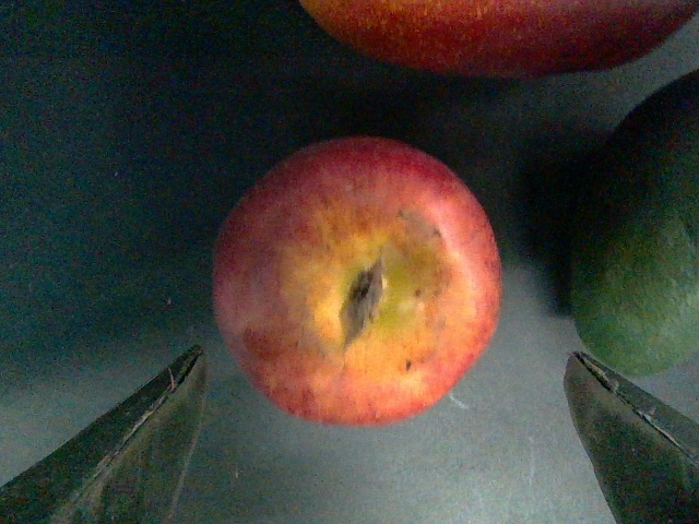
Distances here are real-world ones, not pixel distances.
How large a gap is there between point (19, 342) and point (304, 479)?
0.108m

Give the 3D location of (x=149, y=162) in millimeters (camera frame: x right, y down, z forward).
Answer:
(-67, -35, 144)

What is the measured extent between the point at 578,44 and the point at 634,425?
0.248 ft

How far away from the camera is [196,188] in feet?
0.475

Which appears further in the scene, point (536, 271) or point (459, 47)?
point (536, 271)

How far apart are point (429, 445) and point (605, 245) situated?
0.289 ft

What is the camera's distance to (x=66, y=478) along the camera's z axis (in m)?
0.062

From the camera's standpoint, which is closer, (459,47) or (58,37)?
(459,47)

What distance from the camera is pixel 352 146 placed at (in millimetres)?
89

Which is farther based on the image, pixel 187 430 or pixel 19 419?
pixel 19 419

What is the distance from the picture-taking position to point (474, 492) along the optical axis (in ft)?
0.504

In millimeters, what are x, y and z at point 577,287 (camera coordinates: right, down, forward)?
(66, 6, 125)

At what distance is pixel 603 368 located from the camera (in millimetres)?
91

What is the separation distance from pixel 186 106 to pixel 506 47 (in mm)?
102

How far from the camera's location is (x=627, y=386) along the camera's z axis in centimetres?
8.4

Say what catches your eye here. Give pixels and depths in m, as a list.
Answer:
- dark green fruit (646, 241): 0.103 m
- apple (357, 277): 0.082 m

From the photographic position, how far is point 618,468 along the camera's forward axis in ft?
0.270

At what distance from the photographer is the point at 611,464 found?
0.084m
